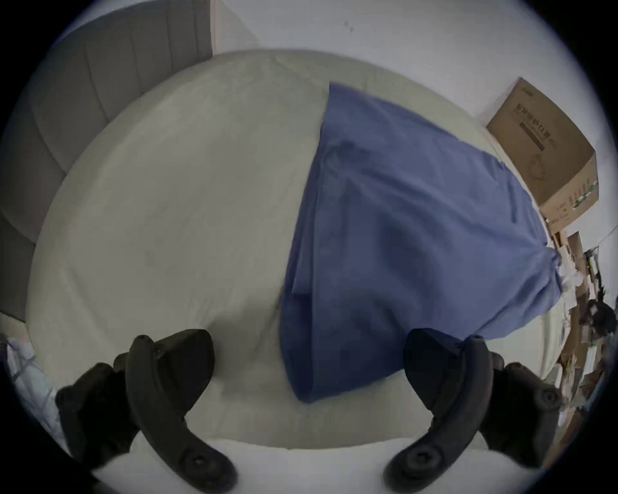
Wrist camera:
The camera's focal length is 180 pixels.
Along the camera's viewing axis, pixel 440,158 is 0.19 meters out.
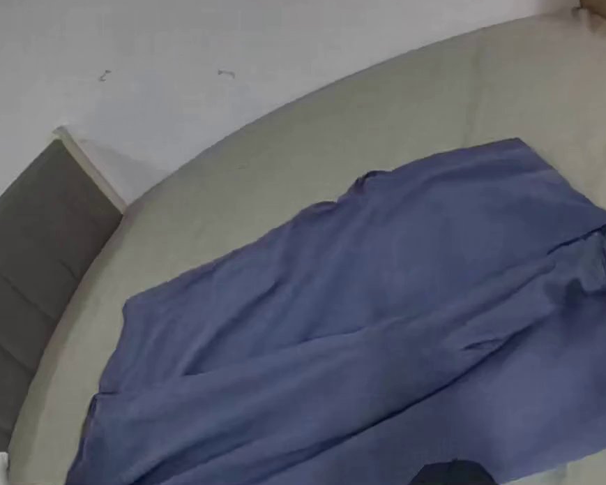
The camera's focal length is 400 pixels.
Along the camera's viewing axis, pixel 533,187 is 0.31 meters out.
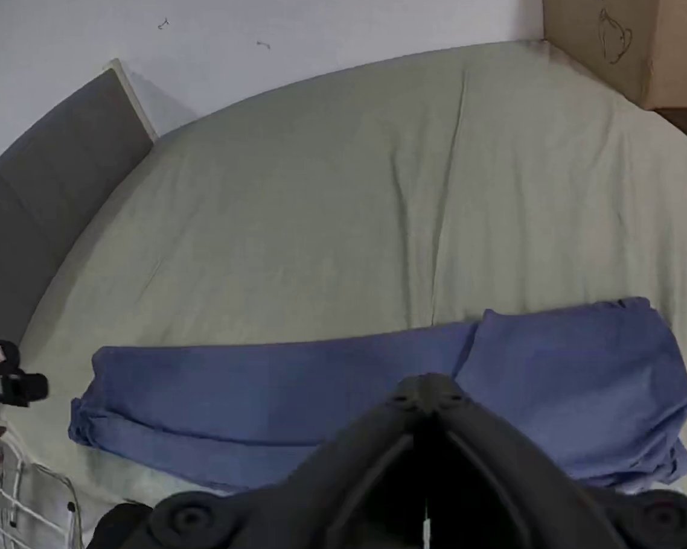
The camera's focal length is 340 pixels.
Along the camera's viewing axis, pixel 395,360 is 0.30 meters out.
